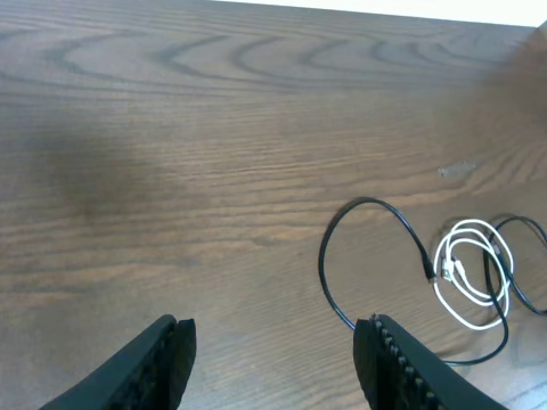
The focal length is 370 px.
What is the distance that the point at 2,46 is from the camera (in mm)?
370

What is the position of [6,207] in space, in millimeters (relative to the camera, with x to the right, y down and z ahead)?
(-227, 2, 313)

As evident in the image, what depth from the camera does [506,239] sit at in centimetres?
52.5

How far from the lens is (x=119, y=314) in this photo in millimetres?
312

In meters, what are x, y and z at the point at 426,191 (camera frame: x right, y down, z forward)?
(0.210, -0.018, 0.504)

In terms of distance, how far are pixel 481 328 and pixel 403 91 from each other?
355 mm

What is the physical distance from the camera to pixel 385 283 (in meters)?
0.422

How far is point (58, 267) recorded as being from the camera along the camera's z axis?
12.20 inches

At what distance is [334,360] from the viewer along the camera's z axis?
0.364 meters

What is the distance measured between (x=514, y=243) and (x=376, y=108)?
279 millimetres

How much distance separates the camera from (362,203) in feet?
1.495

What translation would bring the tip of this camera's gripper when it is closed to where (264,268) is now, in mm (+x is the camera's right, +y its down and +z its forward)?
(-8, 30, 281)

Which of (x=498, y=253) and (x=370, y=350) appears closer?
(x=370, y=350)

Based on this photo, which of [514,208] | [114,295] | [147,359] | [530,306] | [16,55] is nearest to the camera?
[147,359]

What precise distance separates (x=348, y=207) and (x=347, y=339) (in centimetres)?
15.1

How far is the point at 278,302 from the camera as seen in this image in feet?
1.204

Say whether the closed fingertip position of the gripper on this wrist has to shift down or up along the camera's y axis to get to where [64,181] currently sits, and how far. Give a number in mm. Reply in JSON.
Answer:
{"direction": "up", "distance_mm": 55}

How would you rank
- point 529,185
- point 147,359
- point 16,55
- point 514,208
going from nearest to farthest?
point 147,359 → point 16,55 → point 514,208 → point 529,185

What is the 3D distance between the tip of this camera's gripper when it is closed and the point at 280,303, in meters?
0.280

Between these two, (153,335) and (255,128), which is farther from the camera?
(255,128)

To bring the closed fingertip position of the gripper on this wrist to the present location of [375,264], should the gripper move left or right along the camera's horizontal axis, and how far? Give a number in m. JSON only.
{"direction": "right", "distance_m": 0.118}

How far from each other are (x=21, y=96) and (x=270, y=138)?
10.13 inches

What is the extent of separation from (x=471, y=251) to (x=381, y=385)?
1.546 ft

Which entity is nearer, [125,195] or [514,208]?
[125,195]

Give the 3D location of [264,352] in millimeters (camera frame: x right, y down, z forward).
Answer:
(-8, 137, 343)

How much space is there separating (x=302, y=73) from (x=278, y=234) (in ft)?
0.795

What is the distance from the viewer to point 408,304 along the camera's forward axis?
42.1 cm
